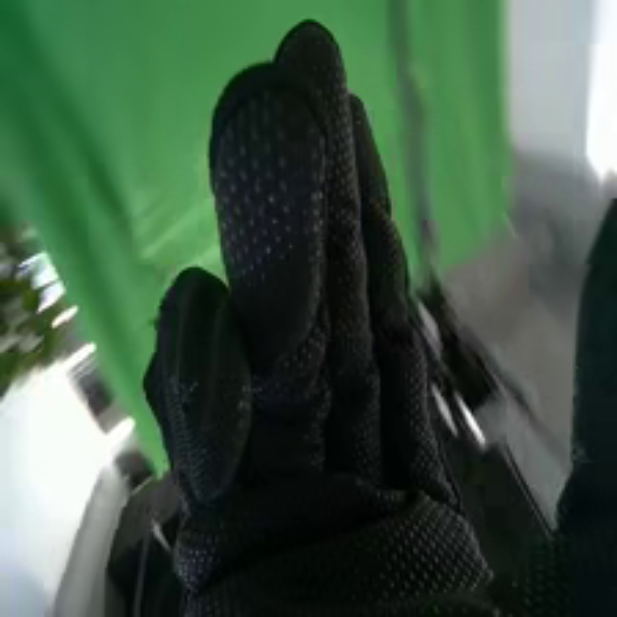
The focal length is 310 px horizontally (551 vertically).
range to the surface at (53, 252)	1.142m.
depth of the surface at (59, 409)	2.793m.
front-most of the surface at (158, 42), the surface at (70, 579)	The surface at (158, 42).
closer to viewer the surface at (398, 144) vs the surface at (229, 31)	The surface at (229, 31).
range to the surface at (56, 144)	1.089m.
